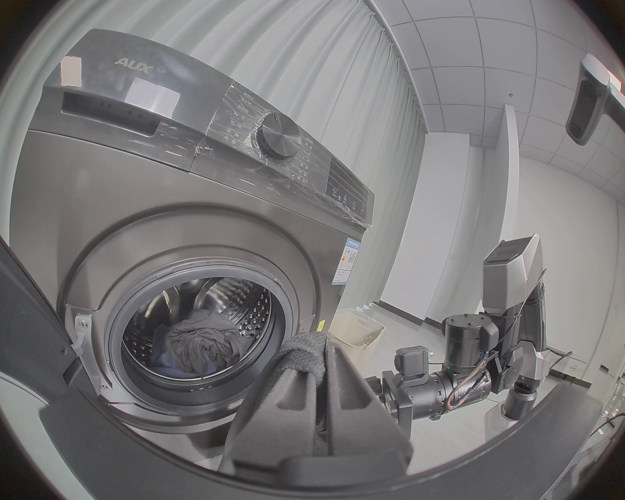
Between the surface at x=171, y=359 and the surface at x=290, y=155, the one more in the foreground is the surface at x=290, y=155.
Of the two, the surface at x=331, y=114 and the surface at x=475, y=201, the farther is the surface at x=475, y=201.
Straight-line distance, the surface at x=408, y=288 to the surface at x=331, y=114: 232cm.
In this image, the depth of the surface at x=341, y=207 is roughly 32cm.
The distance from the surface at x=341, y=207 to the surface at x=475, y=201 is 277cm.
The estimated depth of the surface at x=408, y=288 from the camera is 228cm.
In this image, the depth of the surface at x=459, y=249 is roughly 197cm.
